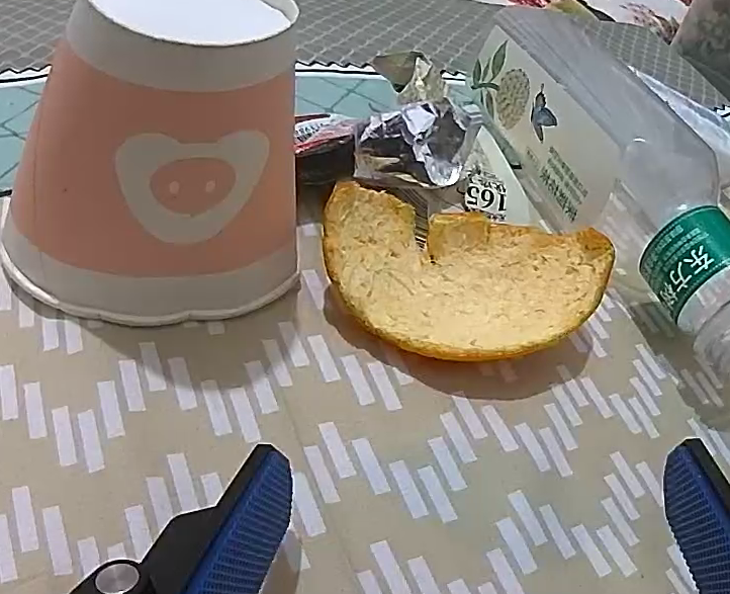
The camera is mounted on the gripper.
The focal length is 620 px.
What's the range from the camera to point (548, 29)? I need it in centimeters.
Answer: 26.0
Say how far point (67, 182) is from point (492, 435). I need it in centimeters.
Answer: 13.2
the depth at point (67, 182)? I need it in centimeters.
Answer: 13.3
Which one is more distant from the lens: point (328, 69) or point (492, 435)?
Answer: point (328, 69)
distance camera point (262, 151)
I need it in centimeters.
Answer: 14.4
